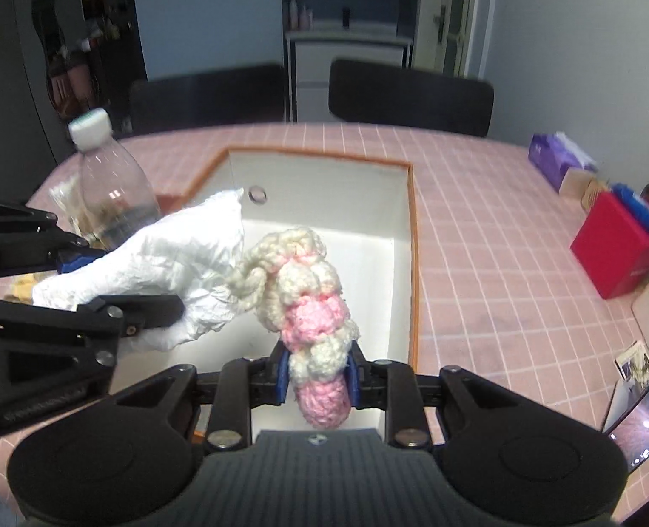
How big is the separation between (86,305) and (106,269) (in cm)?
2.6

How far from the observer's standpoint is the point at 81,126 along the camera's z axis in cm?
16.2

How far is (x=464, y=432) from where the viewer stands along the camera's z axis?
56 millimetres

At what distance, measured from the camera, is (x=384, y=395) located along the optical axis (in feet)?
0.303

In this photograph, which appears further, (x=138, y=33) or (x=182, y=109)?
(x=138, y=33)

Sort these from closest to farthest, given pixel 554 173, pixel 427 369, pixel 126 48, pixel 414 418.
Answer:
1. pixel 414 418
2. pixel 427 369
3. pixel 554 173
4. pixel 126 48

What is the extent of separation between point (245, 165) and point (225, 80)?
0.451 metres

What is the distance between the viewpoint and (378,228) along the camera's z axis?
1.296 ft

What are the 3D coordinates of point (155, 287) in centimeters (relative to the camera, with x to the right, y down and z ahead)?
(-8.5, 1.2, 14.4)

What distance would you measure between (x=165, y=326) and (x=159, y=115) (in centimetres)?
74.1

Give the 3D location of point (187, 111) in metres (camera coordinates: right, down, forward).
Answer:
(-0.334, -0.377, 0.670)

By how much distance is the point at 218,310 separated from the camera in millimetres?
164

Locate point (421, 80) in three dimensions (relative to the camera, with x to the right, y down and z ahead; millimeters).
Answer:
(235, -442, 654)

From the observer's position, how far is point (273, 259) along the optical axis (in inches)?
4.91

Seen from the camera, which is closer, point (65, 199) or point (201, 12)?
point (65, 199)

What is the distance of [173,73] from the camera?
1.619 m

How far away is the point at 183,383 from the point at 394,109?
76.6 cm

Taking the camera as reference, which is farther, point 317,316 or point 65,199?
point 65,199

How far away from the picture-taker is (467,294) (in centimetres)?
35.1

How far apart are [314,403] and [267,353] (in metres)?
0.197

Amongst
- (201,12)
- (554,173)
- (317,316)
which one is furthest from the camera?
(201,12)

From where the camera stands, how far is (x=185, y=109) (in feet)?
2.188

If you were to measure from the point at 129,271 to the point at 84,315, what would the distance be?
0.037 m
